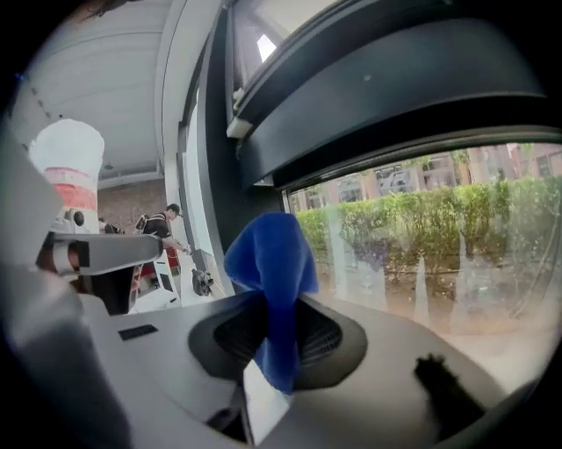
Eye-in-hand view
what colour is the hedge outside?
Green
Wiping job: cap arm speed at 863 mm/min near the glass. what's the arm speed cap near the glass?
The arm speed cap near the glass is 863 mm/min.
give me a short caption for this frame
Gripper working beside a window
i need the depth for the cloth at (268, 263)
Roughly 9.5 cm.
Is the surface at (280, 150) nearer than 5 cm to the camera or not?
No.
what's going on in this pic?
A gripper holds a blue cloth near a dark-framed window with a hedge outside, while a person stands in the background on the left.
